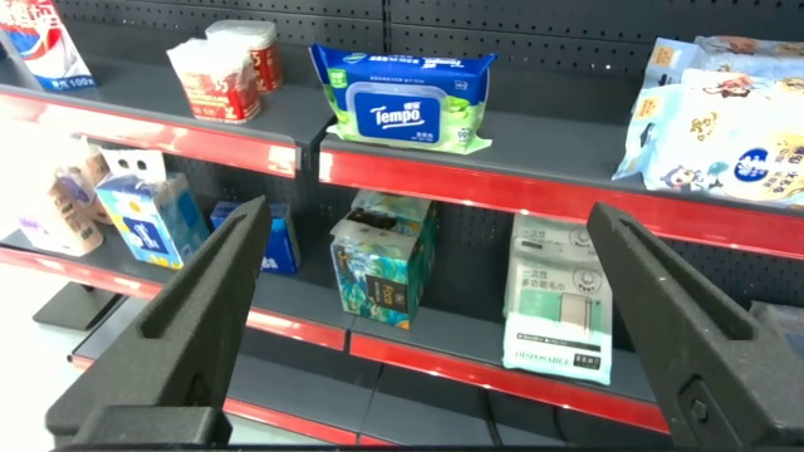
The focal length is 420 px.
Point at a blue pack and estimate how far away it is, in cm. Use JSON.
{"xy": [406, 99], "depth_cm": 43.6}
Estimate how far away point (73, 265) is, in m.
0.827
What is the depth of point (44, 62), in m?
0.552
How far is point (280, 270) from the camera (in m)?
0.828
